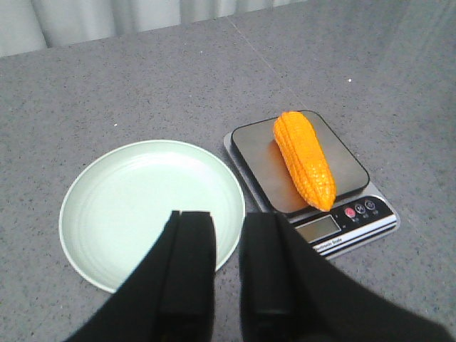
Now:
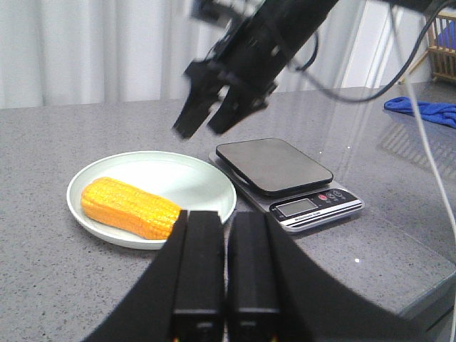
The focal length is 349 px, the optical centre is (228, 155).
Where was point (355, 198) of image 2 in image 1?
[391, 212]
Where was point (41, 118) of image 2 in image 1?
[43, 71]
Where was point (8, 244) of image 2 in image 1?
[7, 277]
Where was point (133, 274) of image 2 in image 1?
hidden
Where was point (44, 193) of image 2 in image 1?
[44, 198]
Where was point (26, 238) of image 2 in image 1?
[25, 267]
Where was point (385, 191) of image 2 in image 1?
[433, 187]
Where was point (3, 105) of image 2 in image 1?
[3, 52]
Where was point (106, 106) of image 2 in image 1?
[116, 43]
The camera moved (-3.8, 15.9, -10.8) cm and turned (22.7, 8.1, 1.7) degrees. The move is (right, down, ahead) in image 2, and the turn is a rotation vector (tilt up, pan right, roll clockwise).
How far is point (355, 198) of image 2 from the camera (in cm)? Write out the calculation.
Same point in image 1: (391, 212)
Lens distortion: small
Without the rotation = (391, 212) rotated by (-22.7, -8.1, -1.7) degrees = (357, 359)
Shift in y = 359 − 198 = 161 px
Pixels from centre = 359 − 155 = 204 px
Depth = (focal length × move down − pixels from centre × move ahead) ÷ shift = (349 × 15.9 − 204 × (-10.8)) ÷ 161 = (5549.1 − (-2203.2)) ÷ 161 = 7752.3 ÷ 161 = 48.2 cm
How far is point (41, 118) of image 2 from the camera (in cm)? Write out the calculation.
Same point in image 1: (43, 71)
Lens distortion: small
Without the rotation = (43, 71) rotated by (-22.7, -8.1, -1.7) degrees = (-24, 217)
Shift in y = 217 − 118 = 99 px
Pixels from centre = 217 − 155 = 62 px
Depth = (focal length × move down − pixels from centre × move ahead) ÷ shift = (349 × 15.9 − 62 × (-10.8)) ÷ 99 = (5549.1 − (-669.6)) ÷ 99 = 6218.7 ÷ 99 = 62.8 cm
